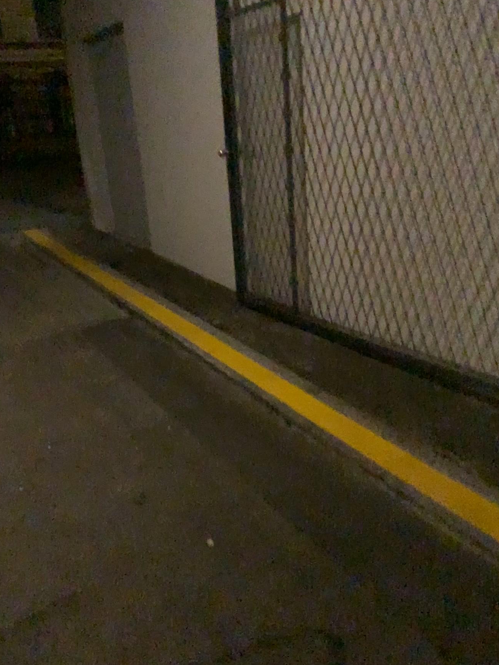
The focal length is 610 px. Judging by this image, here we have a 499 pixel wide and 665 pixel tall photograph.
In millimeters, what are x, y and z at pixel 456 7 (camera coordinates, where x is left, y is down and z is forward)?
(-859, -1352, 2479)

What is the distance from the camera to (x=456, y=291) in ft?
9.34

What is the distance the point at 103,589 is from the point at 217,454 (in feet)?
2.75

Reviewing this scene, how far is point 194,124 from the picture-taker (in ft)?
15.3

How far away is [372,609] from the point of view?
1.85m

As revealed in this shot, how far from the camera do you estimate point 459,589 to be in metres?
1.90

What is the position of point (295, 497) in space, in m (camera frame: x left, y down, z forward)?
(-0.18, 0.64, 2.38)

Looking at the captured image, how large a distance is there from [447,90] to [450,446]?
1535 millimetres

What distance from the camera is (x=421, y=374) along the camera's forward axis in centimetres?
309

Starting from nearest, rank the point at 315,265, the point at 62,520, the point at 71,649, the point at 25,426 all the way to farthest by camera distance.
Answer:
the point at 71,649 → the point at 62,520 → the point at 25,426 → the point at 315,265

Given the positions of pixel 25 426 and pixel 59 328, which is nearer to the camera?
pixel 25 426

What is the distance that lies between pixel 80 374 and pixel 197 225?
1841 mm

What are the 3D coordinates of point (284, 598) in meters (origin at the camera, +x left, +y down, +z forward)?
(-0.11, 0.82, 1.91)

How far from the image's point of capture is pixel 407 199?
2.97 m

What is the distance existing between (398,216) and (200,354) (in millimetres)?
1429

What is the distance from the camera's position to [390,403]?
9.63 feet

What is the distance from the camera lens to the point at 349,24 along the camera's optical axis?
3009mm

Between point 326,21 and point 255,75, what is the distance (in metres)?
0.70

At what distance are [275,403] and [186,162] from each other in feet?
8.69

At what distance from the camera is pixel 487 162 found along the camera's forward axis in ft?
8.28

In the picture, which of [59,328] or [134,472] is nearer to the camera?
[134,472]

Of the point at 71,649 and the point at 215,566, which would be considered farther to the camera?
the point at 215,566

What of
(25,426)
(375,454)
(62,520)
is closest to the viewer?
(62,520)
